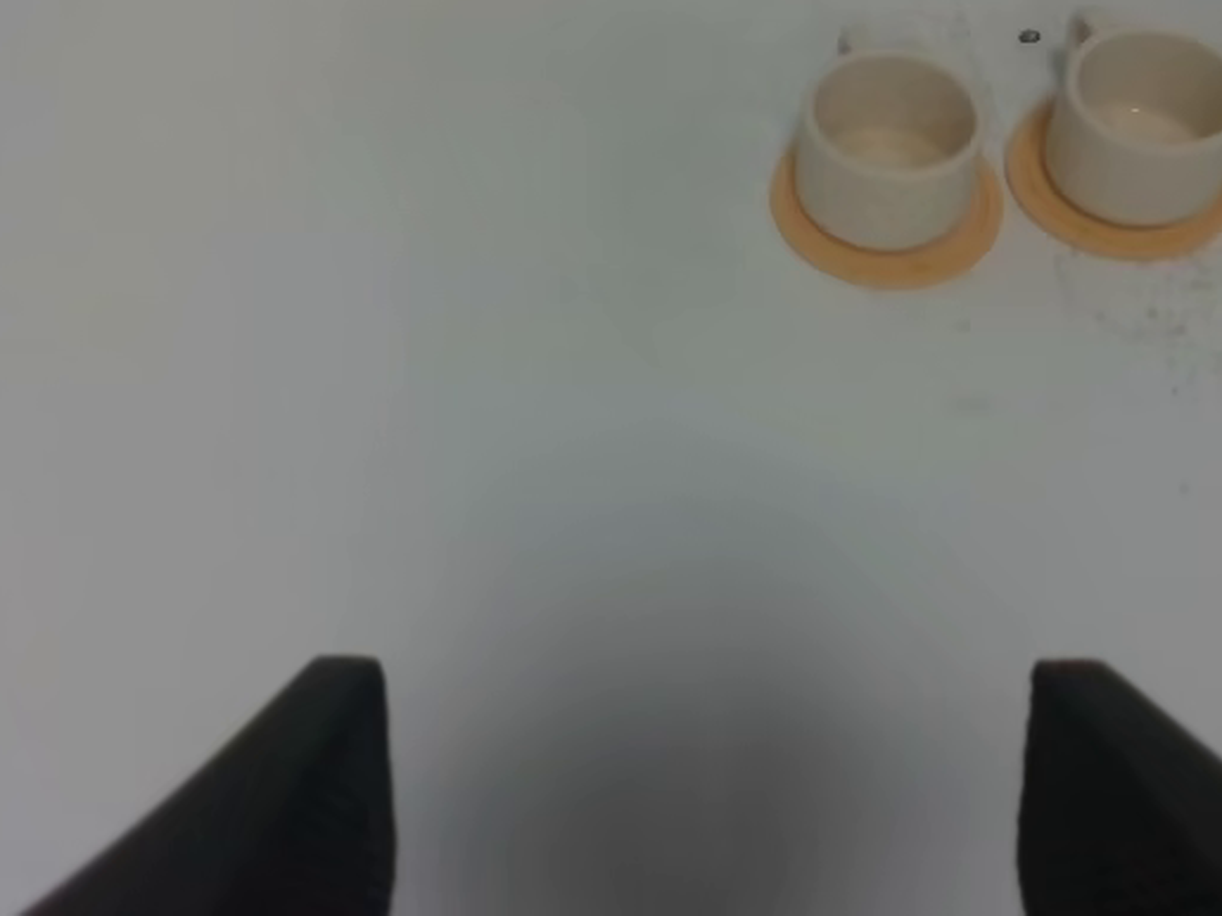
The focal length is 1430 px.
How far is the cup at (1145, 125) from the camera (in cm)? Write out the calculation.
Real size: about 6.3 cm
Endpoints: (1118, 224), (1171, 32)
Apparent size = sqrt((1171 - 1118)^2 + (224 - 32)^2) = 199 px
Depth = focal length * real size / apparent size = 1430 * 6.3 / 199 = 45.3 cm
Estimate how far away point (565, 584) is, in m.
0.379
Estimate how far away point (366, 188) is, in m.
0.464
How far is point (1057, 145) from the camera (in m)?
0.449
